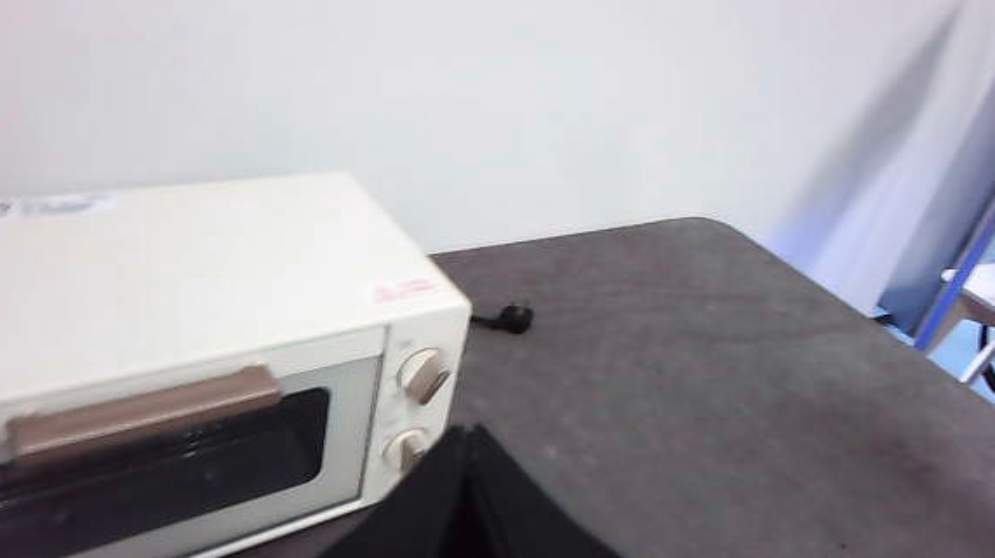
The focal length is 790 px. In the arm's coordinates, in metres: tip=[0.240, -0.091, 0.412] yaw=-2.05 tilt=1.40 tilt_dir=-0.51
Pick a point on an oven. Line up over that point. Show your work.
Oven: at (159, 395)
Going straight down, the gripper lands: below the image
Error right in the image ≈ -0.134 m
Error up in the image ≈ 0.250 m
Image right, in the arm's axes = (cos(yaw), sin(yaw)) = (cos(-2.05), sin(-2.05)) = (-0.461, -0.887)
Image up, in the arm's axes = (-sin(yaw), cos(yaw)) = (0.887, -0.461)
Move = error right × image right + error up × image up = -0.134 × (-0.461, -0.887) + 0.250 × (0.887, -0.461) = (0.284, 0.004) m
Goal = tip + move = (0.240, -0.091) + (0.284, 0.004) = (0.524, -0.087) m
Distance to move = √(0.284² + 0.004²) = 0.284 m
Lined up to begin with (within 0.02 m)? 0.284 ≥ 0.02, so no
